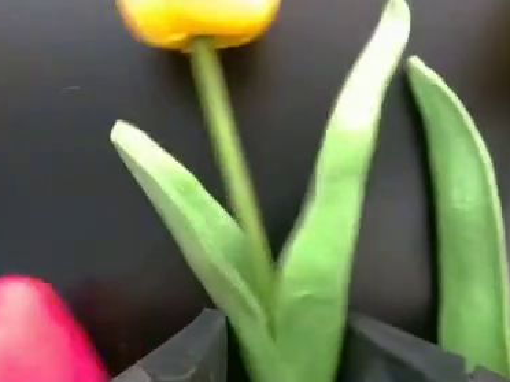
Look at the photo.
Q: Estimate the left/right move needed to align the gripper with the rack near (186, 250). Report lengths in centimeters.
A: I can't find the rack in this picture.
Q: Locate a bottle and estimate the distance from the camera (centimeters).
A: I can't find the bottle in this picture.
Q: What is the Euclidean distance from the gripper fingertips to the red tulip in centimeters?
A: 6.3 cm.
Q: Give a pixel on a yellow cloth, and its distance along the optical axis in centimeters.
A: I can't tell, because I don't see any yellow cloth.
